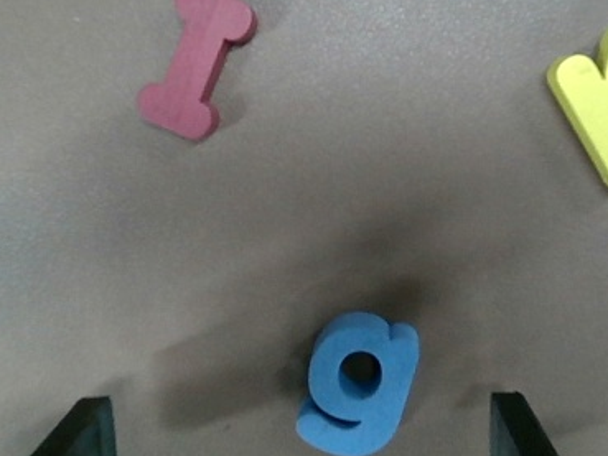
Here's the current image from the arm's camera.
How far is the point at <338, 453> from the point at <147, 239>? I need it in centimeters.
6.7 cm
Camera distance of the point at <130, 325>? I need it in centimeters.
15.8 cm
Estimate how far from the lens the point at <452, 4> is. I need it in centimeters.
13.3 cm
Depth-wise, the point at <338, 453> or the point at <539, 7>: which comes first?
the point at <539, 7>
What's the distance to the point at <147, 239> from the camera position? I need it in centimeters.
15.3 cm
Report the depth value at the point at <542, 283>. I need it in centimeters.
14.4 cm
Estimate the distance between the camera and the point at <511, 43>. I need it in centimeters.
13.3 cm
